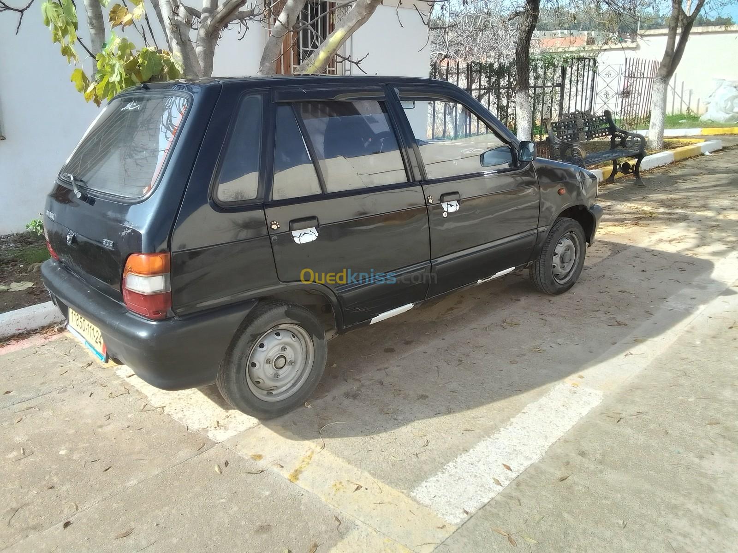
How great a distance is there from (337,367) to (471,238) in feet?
4.18

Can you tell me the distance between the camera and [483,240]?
431 centimetres

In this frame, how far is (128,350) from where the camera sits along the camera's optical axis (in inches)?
116

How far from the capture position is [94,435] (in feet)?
10.9

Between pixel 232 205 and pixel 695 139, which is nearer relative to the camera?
pixel 232 205

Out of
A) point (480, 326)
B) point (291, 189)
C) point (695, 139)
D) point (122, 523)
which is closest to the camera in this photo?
point (122, 523)

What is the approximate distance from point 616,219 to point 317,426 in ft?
20.1

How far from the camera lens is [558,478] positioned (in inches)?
115

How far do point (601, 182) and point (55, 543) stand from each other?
993 centimetres

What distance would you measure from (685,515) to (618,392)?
1.11m

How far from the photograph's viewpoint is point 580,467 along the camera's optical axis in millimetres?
3010

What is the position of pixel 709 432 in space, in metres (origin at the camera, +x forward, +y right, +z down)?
(3.28, 1.84, 0.84)

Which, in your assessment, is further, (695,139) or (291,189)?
(695,139)

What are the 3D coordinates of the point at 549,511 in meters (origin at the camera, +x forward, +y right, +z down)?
(2.71, 0.80, 1.05)

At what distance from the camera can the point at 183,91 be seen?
315 cm

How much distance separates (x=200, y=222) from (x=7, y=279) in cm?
357

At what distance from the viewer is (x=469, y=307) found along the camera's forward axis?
16.9 feet

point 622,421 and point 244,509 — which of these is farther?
point 622,421

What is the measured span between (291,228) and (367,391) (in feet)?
3.90

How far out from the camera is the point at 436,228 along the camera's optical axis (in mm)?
3938

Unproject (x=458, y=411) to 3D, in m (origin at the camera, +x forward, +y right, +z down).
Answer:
(3.53, 0.52, 0.78)

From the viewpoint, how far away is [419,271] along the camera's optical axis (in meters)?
3.92

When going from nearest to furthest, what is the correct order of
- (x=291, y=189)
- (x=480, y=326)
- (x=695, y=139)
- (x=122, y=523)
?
(x=122, y=523)
(x=291, y=189)
(x=480, y=326)
(x=695, y=139)
